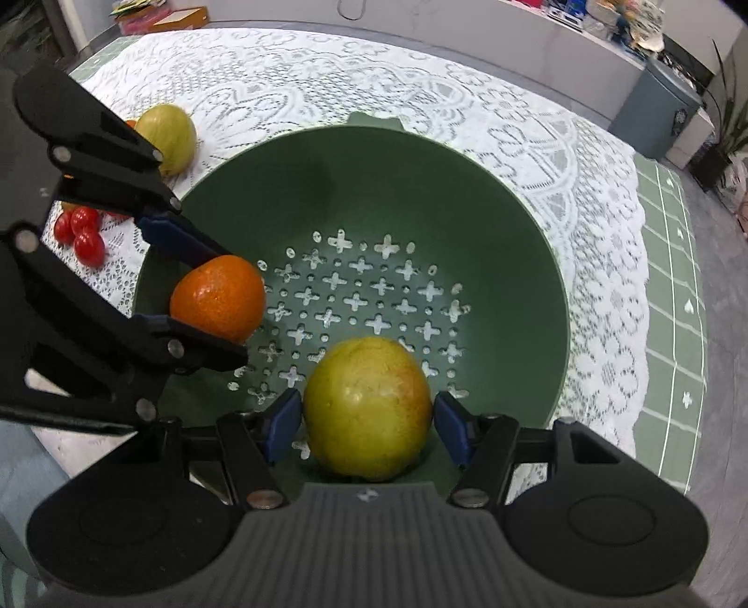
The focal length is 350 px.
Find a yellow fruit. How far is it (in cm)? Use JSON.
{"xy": [367, 400], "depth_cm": 12.7}
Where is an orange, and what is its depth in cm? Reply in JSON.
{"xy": [219, 298], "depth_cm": 13.8}
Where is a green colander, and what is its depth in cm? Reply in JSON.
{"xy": [370, 228], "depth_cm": 23.2}
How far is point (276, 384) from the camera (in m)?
0.204
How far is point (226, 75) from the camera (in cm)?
33.9
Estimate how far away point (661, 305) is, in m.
0.239
